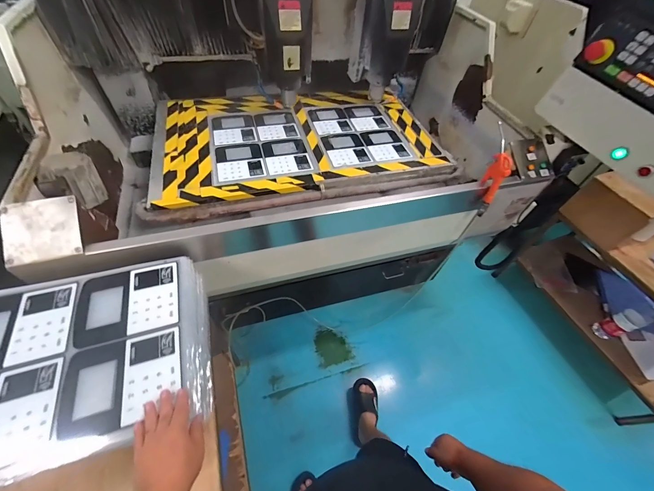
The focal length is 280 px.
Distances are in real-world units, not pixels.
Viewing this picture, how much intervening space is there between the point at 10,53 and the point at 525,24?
205.2cm

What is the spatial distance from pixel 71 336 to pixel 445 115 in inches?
57.97

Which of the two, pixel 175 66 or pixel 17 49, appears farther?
pixel 175 66

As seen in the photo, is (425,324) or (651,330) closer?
(651,330)

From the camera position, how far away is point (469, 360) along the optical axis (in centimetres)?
202.8

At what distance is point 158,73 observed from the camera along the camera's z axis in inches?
52.03

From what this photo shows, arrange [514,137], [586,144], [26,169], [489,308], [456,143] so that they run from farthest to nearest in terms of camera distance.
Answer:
[489,308] > [456,143] > [514,137] > [586,144] > [26,169]

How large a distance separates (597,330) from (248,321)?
5.322 ft

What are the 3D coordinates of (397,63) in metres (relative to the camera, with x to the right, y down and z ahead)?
(0.261, -0.673, 1.026)

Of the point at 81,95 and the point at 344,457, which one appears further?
the point at 344,457

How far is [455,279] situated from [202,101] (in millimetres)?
1657

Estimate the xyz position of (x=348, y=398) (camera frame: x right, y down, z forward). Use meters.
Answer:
(0.095, 0.672, 1.224)

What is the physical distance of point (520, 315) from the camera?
1.64 m

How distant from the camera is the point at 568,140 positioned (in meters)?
0.82

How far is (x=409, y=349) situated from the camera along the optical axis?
7.290ft

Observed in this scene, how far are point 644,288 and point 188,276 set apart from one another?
5.327 feet

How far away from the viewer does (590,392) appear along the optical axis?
5.060 feet

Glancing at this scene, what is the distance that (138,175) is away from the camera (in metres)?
1.15

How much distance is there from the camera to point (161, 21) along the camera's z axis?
897 mm

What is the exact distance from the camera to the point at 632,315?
3.985 feet

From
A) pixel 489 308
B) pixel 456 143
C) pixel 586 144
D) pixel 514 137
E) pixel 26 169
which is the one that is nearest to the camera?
pixel 26 169

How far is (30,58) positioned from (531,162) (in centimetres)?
142.0

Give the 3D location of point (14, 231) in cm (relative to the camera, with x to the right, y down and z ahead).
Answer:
(-62.4, -2.7, 55.7)
